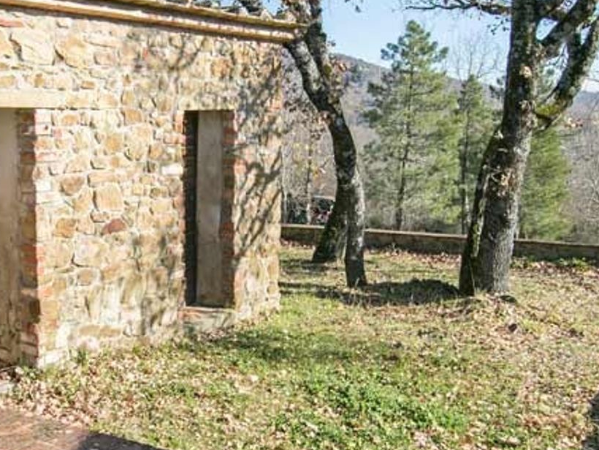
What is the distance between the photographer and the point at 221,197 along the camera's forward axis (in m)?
8.08

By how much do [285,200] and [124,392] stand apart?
67.6 ft

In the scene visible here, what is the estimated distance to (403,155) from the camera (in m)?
28.4

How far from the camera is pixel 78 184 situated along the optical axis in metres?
6.13

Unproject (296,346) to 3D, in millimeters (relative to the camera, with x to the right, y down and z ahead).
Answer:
(-53, 1165, 7609)

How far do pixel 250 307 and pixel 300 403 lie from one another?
2.46 m

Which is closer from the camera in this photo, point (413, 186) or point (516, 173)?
point (516, 173)

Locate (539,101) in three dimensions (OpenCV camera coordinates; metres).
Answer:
(3.64, -1.92, 11.94)

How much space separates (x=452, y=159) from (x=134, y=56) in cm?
2316

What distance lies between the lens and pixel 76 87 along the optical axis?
236 inches

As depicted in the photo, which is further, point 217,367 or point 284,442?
point 217,367

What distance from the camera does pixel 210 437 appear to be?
5.36 m

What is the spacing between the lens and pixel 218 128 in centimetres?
806

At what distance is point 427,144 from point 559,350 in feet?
68.0

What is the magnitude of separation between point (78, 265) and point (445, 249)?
9.41m

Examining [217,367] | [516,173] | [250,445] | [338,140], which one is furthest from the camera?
[338,140]

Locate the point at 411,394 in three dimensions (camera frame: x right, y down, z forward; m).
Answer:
(0.88, 1.34, 6.43)

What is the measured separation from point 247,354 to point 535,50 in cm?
499

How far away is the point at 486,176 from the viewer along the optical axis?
9819 mm

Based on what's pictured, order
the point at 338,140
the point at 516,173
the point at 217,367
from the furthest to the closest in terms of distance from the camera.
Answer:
the point at 338,140, the point at 516,173, the point at 217,367

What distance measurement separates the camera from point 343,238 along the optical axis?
13181 millimetres

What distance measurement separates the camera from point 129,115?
260 inches
